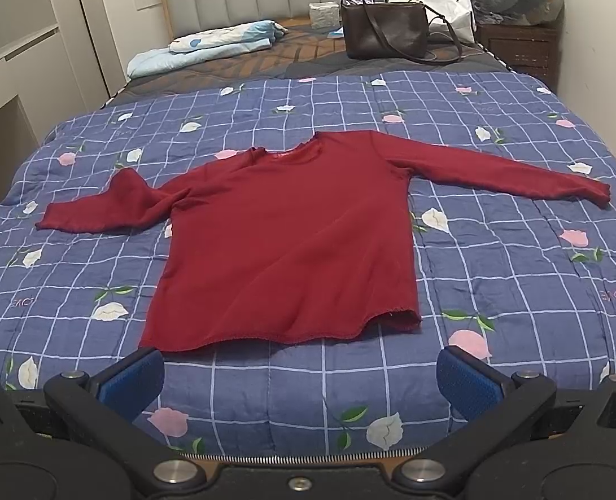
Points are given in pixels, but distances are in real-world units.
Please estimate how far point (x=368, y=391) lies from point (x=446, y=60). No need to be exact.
49 inches.
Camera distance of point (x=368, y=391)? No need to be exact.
18 inches.
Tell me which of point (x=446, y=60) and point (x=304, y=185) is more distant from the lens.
Point (x=446, y=60).
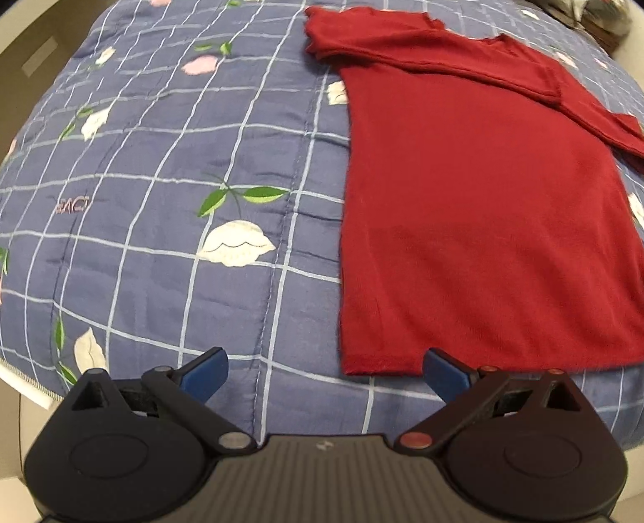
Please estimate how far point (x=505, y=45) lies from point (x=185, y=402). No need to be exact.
25 inches.
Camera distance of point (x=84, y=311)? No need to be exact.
8 inches.
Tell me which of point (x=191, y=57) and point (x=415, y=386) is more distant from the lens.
Point (x=191, y=57).
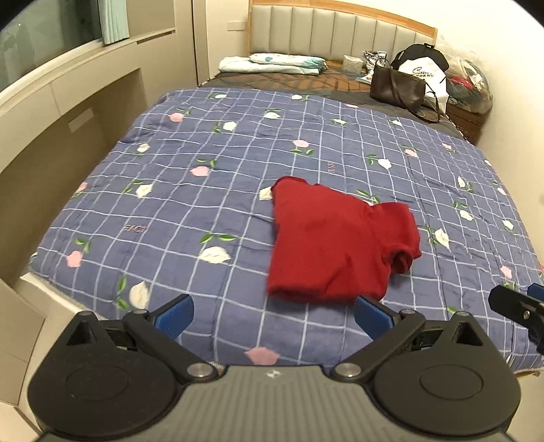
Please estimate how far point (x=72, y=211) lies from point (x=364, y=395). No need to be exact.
30 inches.
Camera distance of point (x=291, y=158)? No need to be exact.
27 inches.
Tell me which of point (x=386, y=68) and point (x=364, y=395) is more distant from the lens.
Point (x=386, y=68).
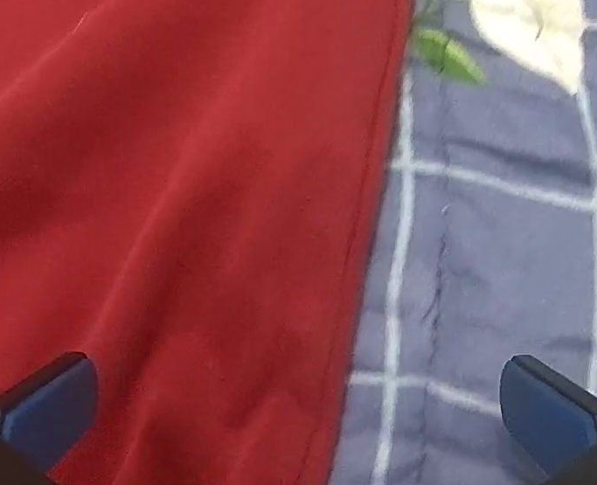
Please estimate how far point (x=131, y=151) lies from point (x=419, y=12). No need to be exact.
4 inches.
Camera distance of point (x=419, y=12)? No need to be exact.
9 inches.
